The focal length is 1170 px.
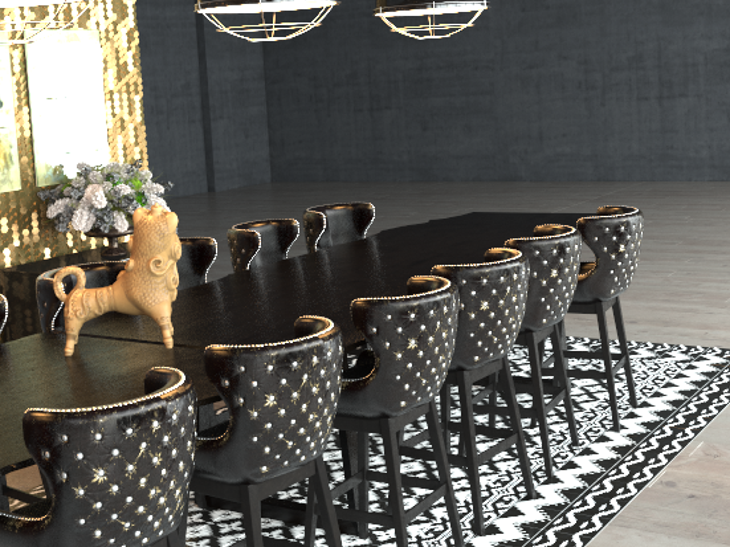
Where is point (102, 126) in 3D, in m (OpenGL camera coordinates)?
(-1.91, 1.07, -8.45)

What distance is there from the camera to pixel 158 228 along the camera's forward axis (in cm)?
422

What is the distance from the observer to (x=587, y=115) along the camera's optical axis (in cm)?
1815

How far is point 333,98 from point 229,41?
6.78ft

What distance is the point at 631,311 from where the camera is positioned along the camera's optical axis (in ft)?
29.0

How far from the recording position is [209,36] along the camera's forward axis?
19775mm

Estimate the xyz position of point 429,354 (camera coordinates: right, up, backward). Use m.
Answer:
(0.22, -0.28, -4.14)

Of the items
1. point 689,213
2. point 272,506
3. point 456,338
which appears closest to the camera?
point 456,338

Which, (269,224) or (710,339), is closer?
(269,224)

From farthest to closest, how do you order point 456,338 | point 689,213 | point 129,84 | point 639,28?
point 639,28, point 689,213, point 129,84, point 456,338

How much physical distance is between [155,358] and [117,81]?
4927 millimetres

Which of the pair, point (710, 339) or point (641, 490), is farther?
point (710, 339)

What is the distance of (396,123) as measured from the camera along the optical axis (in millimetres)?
19908

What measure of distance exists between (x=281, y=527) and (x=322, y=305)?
0.95m

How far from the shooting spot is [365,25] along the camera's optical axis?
783 inches

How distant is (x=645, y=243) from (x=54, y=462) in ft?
32.3

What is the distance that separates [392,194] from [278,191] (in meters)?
2.38

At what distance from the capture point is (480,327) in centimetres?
469

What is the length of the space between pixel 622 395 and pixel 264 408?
12.0ft

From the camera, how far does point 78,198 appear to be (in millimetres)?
7797

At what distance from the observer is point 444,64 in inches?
758

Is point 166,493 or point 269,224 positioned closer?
point 166,493

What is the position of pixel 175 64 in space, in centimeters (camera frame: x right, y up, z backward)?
(-316, 349, -1931)
